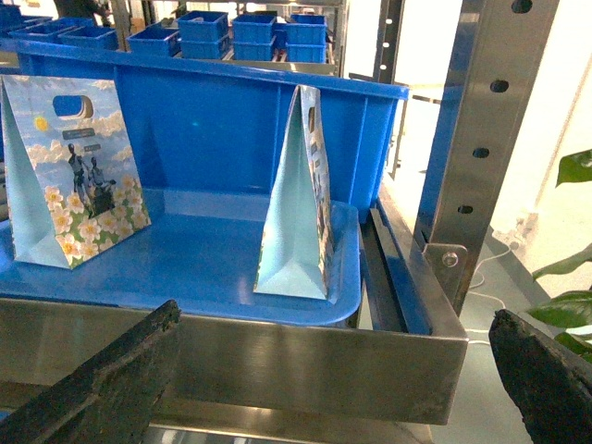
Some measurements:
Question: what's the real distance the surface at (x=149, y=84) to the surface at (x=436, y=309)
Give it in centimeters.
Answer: 38.6cm.

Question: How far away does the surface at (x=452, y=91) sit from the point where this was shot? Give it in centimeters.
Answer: 29.1cm.

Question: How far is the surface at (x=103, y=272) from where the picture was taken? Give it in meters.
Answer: 0.327m.

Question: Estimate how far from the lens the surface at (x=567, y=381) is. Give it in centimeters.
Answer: 7.3cm.

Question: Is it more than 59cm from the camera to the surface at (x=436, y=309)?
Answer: No.

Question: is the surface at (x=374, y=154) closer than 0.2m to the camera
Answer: No.

